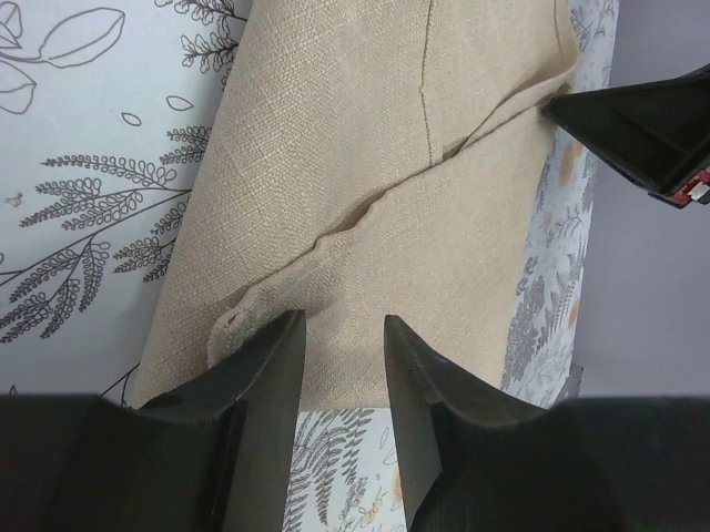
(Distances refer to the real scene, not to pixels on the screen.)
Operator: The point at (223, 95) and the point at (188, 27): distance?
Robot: 17 mm
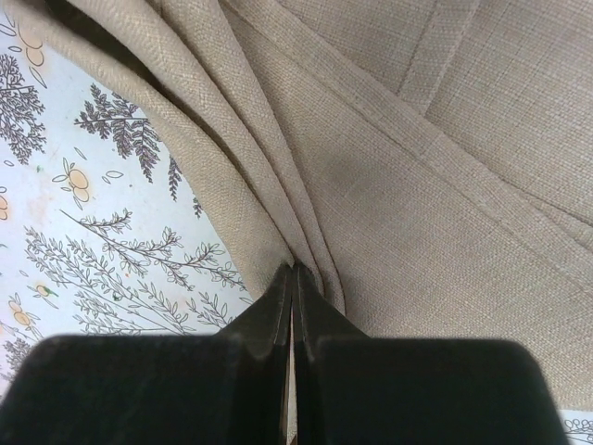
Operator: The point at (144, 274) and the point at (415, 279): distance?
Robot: 133 mm
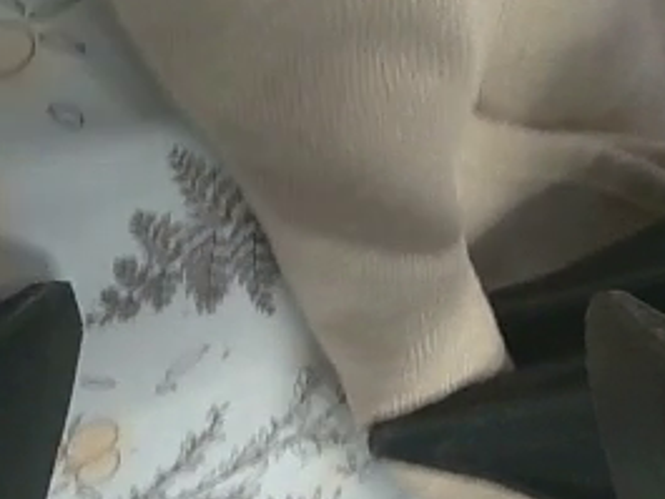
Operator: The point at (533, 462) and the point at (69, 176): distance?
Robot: 108 mm
